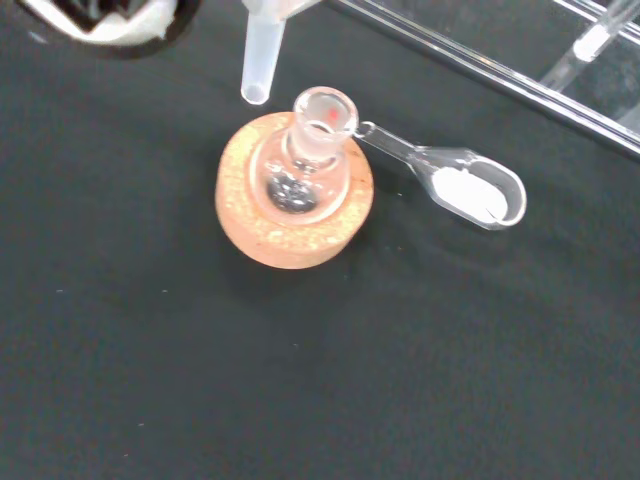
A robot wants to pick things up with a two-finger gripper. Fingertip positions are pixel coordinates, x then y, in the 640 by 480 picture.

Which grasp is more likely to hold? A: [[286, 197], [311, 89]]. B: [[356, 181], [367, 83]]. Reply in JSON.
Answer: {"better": "A", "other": "finger_hits_object"}

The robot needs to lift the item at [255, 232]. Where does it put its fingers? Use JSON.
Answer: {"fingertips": [[244, 101], [389, 169]]}

